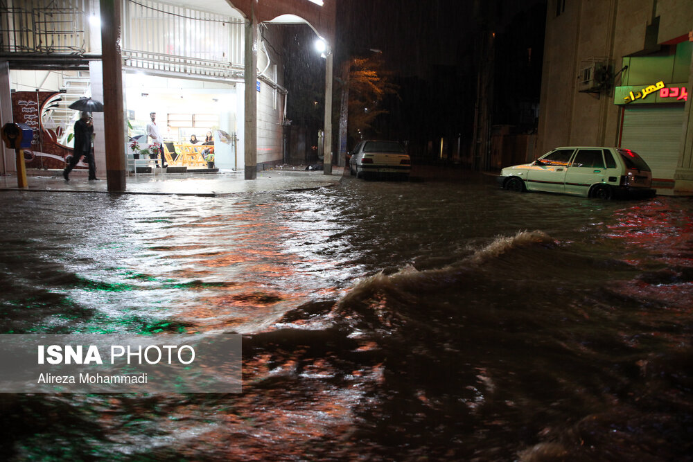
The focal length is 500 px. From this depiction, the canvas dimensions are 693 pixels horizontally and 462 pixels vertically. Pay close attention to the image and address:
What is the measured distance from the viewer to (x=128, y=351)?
3242 mm

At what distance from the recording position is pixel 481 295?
15.2ft

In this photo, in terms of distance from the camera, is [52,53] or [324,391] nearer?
[324,391]

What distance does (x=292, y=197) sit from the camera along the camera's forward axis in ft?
42.7

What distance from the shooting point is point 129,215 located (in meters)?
9.09

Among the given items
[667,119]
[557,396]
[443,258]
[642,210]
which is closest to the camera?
[557,396]

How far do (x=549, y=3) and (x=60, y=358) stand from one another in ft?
106

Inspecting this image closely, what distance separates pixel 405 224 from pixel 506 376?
19.5 feet

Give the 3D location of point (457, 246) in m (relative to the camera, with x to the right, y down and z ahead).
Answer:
(1.53, 0.21, 6.89)

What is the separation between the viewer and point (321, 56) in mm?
33500

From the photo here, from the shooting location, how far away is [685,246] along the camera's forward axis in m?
7.22

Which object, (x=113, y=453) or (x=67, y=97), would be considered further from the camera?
(x=67, y=97)

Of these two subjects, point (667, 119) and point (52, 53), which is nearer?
point (52, 53)

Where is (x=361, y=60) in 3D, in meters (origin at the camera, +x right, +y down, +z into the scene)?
(1.01, -11.51, 33.78)

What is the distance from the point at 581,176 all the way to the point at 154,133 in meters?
14.9

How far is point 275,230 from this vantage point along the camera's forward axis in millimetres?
8031

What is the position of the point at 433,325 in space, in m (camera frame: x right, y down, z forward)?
(0.67, 0.72, 3.84)

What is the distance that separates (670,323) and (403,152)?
1777 centimetres

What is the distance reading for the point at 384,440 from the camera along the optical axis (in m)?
2.33

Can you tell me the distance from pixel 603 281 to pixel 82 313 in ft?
16.1

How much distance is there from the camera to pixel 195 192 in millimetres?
12938

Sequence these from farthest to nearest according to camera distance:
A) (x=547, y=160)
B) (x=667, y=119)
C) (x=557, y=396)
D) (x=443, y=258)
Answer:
1. (x=667, y=119)
2. (x=547, y=160)
3. (x=443, y=258)
4. (x=557, y=396)

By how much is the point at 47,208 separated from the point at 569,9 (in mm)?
25757
